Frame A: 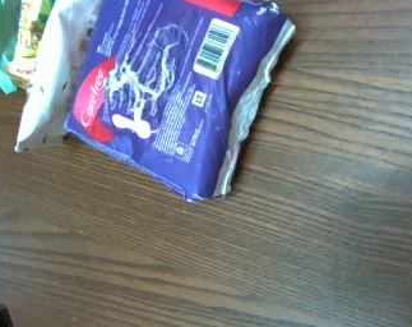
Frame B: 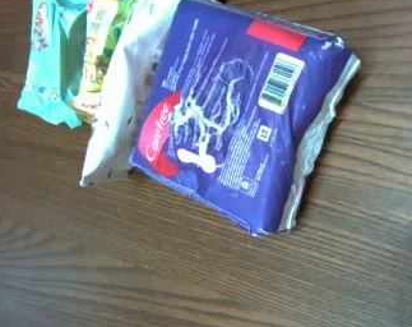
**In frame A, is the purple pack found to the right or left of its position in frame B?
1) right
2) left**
2) left

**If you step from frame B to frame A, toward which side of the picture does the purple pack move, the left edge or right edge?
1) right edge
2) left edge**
2) left edge

